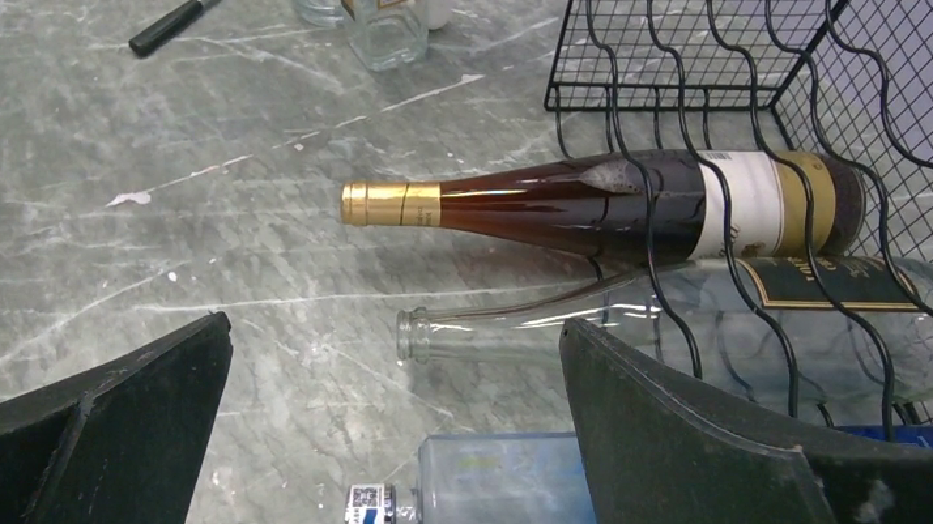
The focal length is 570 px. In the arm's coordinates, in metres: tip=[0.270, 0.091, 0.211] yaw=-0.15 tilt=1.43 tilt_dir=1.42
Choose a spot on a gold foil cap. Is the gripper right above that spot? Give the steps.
Gold foil cap: at (378, 204)
Going straight down, the gripper lands at: (403, 484)
Offset right in the picture ~ -0.017 m
Offset up in the picture ~ 0.154 m
Picture right, in the arm's axes = (cos(yaw), sin(yaw)) = (cos(-0.15), sin(-0.15)) = (0.989, -0.149)
Picture up, in the arm's axes = (-sin(yaw), cos(yaw)) = (0.149, 0.989)
Move = offset right * picture right + offset up * picture up = -0.017 * (0.989, -0.149) + 0.154 * (0.149, 0.989) = (0.006, 0.155) m
Goal = tip + move = (0.270, 0.091) + (0.006, 0.155) = (0.276, 0.246) m
Distance to move = sqrt(0.006**2 + 0.155**2) = 0.155 m
Lined up (within 0.02 m)? 0.155 >= 0.02, so no
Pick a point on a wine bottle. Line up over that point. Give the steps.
Wine bottle: at (567, 205)
Going straight down, the gripper lands at: (403, 484)
Offset right in the picture ~ 0.099 m
Offset up in the picture ~ 0.149 m
Picture right, in the arm's axes = (cos(yaw), sin(yaw)) = (cos(-0.15), sin(-0.15)) = (0.989, -0.149)
Picture up, in the arm's axes = (-sin(yaw), cos(yaw)) = (0.149, 0.989)
Move = offset right * picture right + offset up * picture up = 0.099 * (0.989, -0.149) + 0.149 * (0.149, 0.989) = (0.120, 0.133) m
Goal = tip + move = (0.270, 0.091) + (0.120, 0.133) = (0.390, 0.224) m
Distance to move = sqrt(0.120**2 + 0.133**2) = 0.179 m
Already lined up (within 0.02 m)? 0.179 >= 0.02, so no
